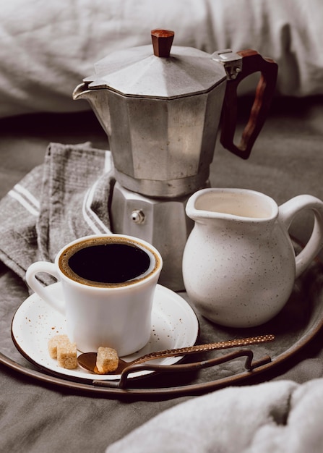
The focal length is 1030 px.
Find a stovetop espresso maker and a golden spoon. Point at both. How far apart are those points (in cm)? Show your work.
Stovetop espresso maker: at (170, 132), depth ≈ 74.4 cm
Golden spoon: at (181, 351), depth ≈ 68.5 cm
Offset in the image plane ≈ 15.1 cm
Depth offset = 74.4 - 68.5 = 5.9 cm
Straight-line distance = √(offset in the image plane² + depth offset²) = √(15.1² + 5.9²) = 16.2 cm
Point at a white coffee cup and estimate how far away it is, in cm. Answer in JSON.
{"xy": [104, 291], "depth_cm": 66.9}
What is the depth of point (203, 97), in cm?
73.7
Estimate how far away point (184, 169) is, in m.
0.771
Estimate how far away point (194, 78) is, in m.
0.740
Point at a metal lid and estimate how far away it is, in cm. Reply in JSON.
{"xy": [157, 70], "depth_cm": 73.9}
